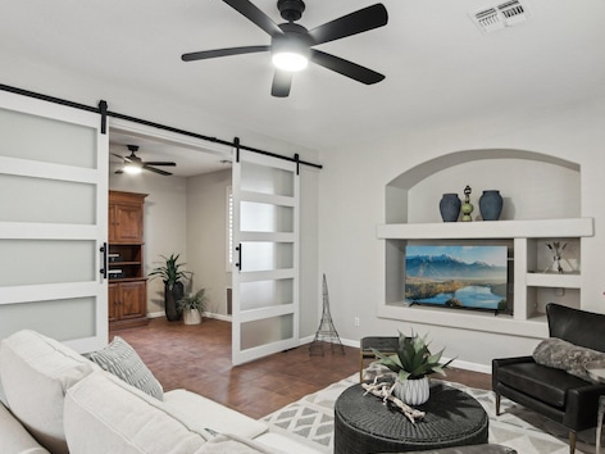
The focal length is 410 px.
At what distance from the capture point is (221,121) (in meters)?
4.52

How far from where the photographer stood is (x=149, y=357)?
4996mm

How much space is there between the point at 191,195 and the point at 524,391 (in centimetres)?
691

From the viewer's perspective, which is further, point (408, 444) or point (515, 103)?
point (515, 103)

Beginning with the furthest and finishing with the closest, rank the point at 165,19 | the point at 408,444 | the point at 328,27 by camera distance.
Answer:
the point at 165,19, the point at 328,27, the point at 408,444

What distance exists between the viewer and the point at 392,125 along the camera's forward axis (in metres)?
4.54

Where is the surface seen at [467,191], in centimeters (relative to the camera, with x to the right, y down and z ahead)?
(186, -39, 444)

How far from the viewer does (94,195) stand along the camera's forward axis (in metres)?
3.56

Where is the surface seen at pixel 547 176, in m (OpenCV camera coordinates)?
(2.62, -0.54, 4.13)

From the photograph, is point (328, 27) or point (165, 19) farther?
point (165, 19)

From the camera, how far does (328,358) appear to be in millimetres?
4721

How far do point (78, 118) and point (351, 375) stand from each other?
334cm

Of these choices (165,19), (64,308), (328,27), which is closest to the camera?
(328,27)

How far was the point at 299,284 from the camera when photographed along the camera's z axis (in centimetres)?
536

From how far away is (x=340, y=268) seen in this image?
5.44 meters

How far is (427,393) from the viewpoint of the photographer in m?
2.22

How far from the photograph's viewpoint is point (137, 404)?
1.10 m

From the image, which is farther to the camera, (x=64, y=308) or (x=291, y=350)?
(x=291, y=350)

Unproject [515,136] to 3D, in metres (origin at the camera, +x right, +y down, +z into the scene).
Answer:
(2.16, -0.91, 3.97)

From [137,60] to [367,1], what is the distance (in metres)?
1.81

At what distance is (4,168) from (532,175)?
473 centimetres

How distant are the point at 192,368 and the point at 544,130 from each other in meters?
4.36

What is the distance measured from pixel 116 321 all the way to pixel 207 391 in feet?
11.9
